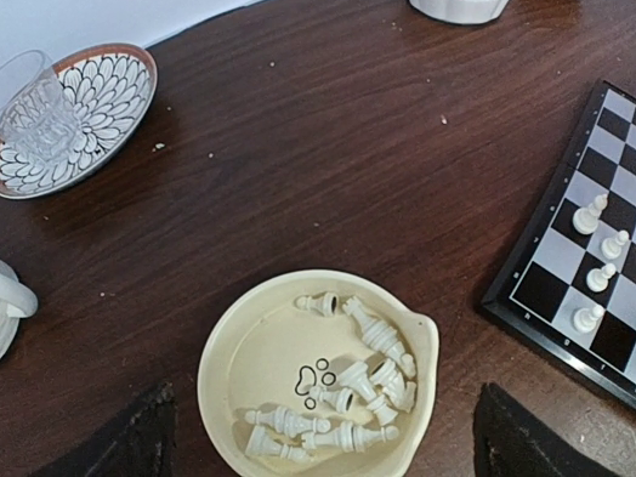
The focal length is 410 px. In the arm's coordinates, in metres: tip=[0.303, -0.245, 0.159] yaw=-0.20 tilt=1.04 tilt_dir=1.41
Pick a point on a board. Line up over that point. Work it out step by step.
Board: at (628, 154)
Going straight down, the gripper lands at: (341, 431)
Gap right in the picture ≈ 0.251 m
Gap up in the picture ≈ 0.185 m
Picture right, in the arm's axes = (cos(yaw), sin(yaw)) = (cos(-0.20), sin(-0.20)) = (0.980, -0.199)
Picture up, in the arm's axes = (-sin(yaw), cos(yaw)) = (0.199, 0.980)
Move = gap right · picture right + gap up · picture up = 0.251 · (0.980, -0.199) + 0.185 · (0.199, 0.980) = (0.283, 0.131) m
Target = tip + move = (0.303, -0.245) + (0.283, 0.131) = (0.586, -0.114) m
Distance to move = √(0.283² + 0.131²) = 0.312 m
Already lined up (within 0.02 m)? 0.312 ≥ 0.02, so no
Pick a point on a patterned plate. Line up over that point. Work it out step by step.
Patterned plate: at (109, 79)
Going straight down, the gripper lands at: (341, 431)
Gap right in the picture ≈ -0.245 m
Gap up in the picture ≈ 0.321 m
Picture right, in the arm's axes = (cos(yaw), sin(yaw)) = (cos(-0.20), sin(-0.20)) = (0.980, -0.199)
Picture up, in the arm's axes = (-sin(yaw), cos(yaw)) = (0.199, 0.980)
Move = gap right · picture right + gap up · picture up = -0.245 · (0.980, -0.199) + 0.321 · (0.199, 0.980) = (-0.176, 0.363) m
Target = tip + move = (0.303, -0.245) + (-0.176, 0.363) = (0.127, 0.118) m
Distance to move = √((-0.176)² + 0.363²) = 0.403 m
Already lined up (within 0.02 m)? 0.403 ≥ 0.02, so no
